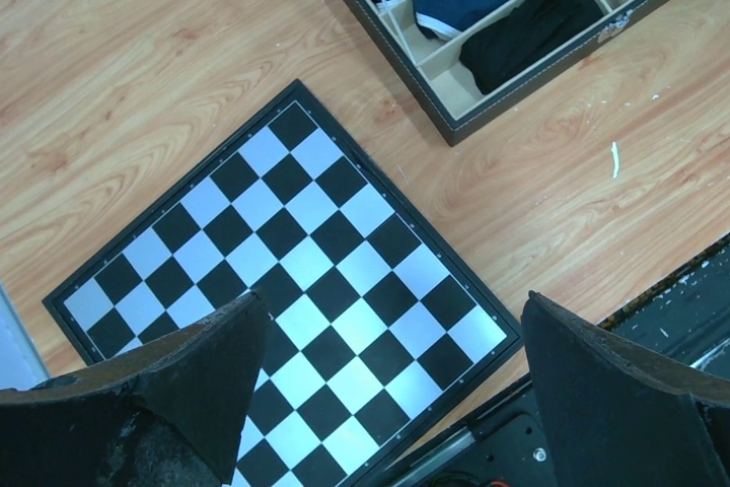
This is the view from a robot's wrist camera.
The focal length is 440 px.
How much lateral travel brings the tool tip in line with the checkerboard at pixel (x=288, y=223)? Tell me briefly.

3.9 inches to the left or so.

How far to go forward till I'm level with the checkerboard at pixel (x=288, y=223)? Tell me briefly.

Estimated 7.2 inches.

